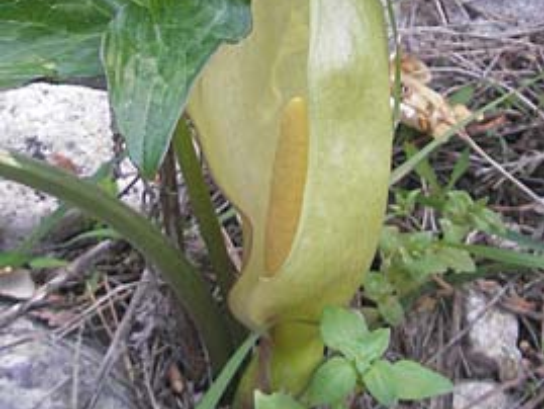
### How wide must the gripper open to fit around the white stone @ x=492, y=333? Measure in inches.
0.8 in

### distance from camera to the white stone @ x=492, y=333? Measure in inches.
28.6 in

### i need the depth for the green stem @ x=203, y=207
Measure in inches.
26.1 in

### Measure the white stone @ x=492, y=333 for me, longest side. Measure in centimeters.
3.8 cm

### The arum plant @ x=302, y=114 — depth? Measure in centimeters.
62.3 cm

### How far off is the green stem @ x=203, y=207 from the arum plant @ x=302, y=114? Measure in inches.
2.5 in

